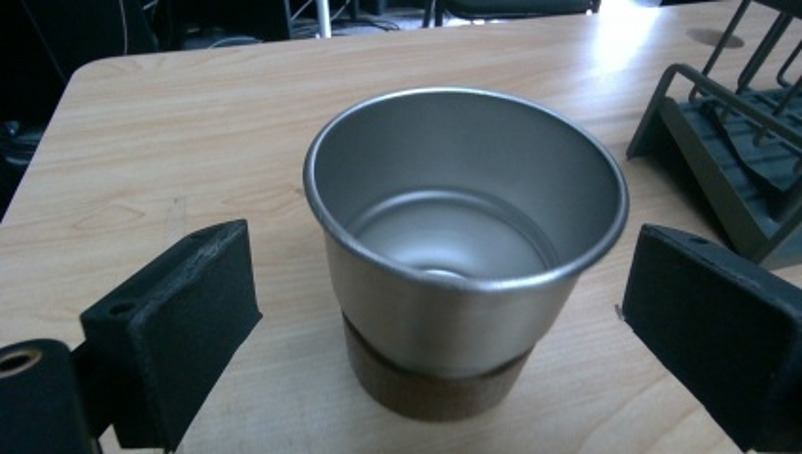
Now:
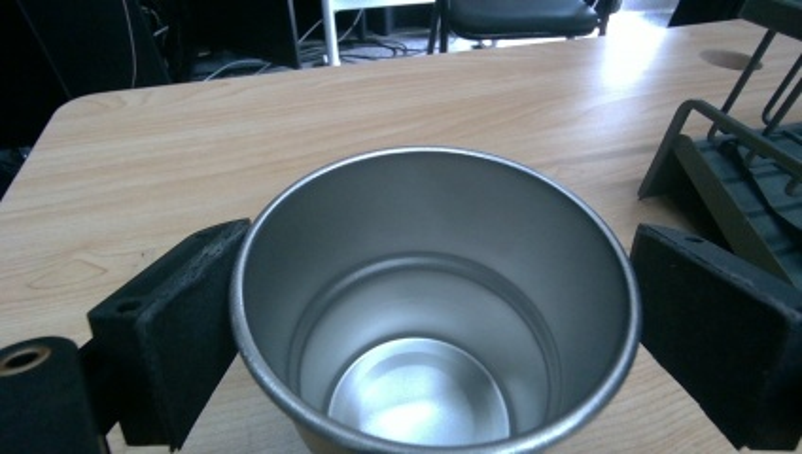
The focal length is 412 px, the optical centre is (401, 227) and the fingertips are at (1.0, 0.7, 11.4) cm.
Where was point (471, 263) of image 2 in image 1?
[482, 195]
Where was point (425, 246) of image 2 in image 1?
[443, 180]
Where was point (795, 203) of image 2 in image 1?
[763, 157]
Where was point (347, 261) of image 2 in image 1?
[376, 192]
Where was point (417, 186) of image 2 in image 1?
[440, 123]
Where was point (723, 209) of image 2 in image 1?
[701, 163]
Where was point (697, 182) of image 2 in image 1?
[679, 140]
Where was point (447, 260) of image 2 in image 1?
[461, 193]
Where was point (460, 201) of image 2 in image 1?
[477, 137]
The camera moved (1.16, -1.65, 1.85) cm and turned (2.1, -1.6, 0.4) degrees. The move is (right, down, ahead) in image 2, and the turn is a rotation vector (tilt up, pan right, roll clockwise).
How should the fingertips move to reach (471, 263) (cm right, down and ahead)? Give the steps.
Match in image 1: (482, 195)
Lens distortion: small
With the camera's turn undone = (482, 195) rotated by (-2.1, 1.6, -0.4) degrees = (494, 209)
Shift in y = 209 - 263 = -54 px
Pixels from centre = 209 - 227 = -18 px
Depth = (focal length * move down - pixels from centre * move ahead) / shift = (412 * (-1.65) - (-18) * 1.85) / (-54) = (-679.8 - (-33.3)) / (-54) = -646.5 / (-54) = 12.0 cm
Right of the camera = (x - centre x) * depth / focal length = (471 - 401) * 12.0 / 412 = 2.0 cm
Down from the camera = (y - centre y) * depth / focal length = (263 - 227) * 12.0 / 412 = 1.0 cm
From the fingertips = (right, down, depth) - fingertips = (2.0, 1.0, 12.0) - (1.0, 0.7, 11.4) = (1.0, 0.3, 0.6) cm
If I closed now, would that point be between the fingertips? maybe
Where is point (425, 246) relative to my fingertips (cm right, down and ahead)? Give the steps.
Match in image 1: (443, 180)
Lens distortion: small
With the camera's turn undone = (443, 180) rotated by (-2.1, 1.6, -0.4) degrees = (454, 195)
Shift in y = 195 - 246 = -51 px
Pixels from centre = 195 - 227 = -32 px
Depth = (focal length * move down - pixels from centre * move ahead) / shift = (412 * (-1.65) - (-32) * 1.85) / (-51) = (-679.8 - (-59.2)) / (-51) = -620.6 / (-51) = 12.2 cm
Right of the camera = (x - centre x) * depth / focal length = (425 - 401) * 12.2 / 412 = 0.7 cm
Down from the camera = (y - centre y) * depth / focal length = (246 - 227) * 12.2 / 412 = 0.6 cm
From the fingertips = (right, down, depth) - fingertips = (0.7, 0.6, 12.2) - (1.0, 0.7, 11.4) = (-0.3, -0.1, 0.8) cm
If I closed now, would that point be between the fingertips? maybe
